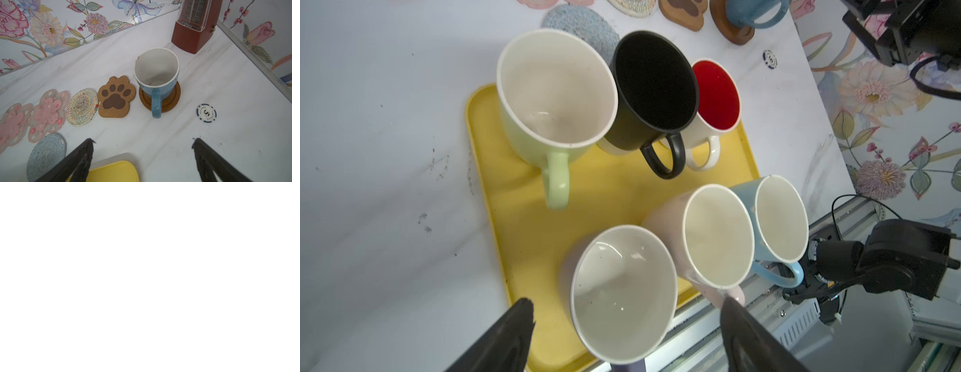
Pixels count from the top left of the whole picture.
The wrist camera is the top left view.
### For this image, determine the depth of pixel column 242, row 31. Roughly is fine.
roughly 34 cm

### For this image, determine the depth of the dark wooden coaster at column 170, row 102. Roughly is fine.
roughly 25 cm

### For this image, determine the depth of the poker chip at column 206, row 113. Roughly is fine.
roughly 23 cm

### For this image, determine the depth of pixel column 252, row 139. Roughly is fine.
roughly 20 cm

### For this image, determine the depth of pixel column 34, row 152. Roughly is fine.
roughly 27 cm

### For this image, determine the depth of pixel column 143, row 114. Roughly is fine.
roughly 26 cm

